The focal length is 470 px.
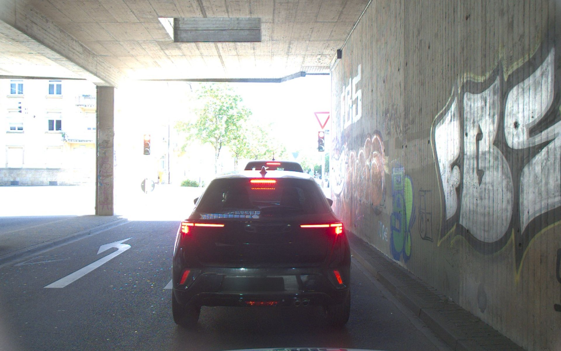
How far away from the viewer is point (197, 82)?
17543 mm

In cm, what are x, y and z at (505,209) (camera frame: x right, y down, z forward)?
(205, 33, 440)

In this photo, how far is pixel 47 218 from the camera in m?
15.4

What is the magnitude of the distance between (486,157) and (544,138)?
95 cm

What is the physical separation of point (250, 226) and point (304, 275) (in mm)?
648

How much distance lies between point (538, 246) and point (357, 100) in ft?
25.7

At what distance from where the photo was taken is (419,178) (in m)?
6.85

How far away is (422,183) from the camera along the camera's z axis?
668 cm

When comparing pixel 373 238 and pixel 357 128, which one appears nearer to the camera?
pixel 373 238

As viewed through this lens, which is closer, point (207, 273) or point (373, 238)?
point (207, 273)

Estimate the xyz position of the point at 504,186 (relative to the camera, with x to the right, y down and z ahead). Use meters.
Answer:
(2.06, 0.13, 4.43)

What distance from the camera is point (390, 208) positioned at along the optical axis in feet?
27.5

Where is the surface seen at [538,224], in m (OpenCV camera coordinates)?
(2.07, 0.40, 3.86)

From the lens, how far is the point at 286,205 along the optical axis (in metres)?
4.42

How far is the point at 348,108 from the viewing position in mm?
12689

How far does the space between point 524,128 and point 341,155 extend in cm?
973

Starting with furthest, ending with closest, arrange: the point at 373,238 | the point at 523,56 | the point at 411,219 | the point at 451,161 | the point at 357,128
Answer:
the point at 357,128, the point at 373,238, the point at 411,219, the point at 451,161, the point at 523,56

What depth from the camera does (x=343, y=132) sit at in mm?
13497

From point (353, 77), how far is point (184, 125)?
4630 centimetres

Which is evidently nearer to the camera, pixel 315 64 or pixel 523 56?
pixel 523 56

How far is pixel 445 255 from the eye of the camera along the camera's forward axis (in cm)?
583

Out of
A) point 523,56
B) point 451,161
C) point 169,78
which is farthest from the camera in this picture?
point 169,78

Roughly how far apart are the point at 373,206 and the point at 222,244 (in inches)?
234
